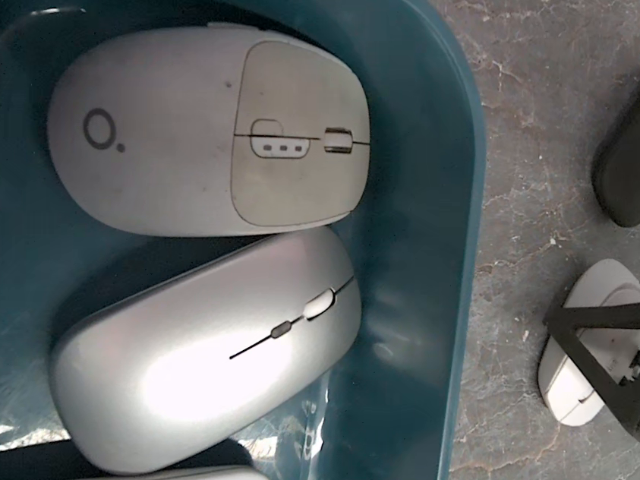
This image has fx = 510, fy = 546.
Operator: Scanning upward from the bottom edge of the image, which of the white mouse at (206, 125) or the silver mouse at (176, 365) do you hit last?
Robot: The white mouse.
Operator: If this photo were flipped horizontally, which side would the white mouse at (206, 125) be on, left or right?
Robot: Right.
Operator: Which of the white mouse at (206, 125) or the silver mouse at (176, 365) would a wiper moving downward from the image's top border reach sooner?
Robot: The white mouse.
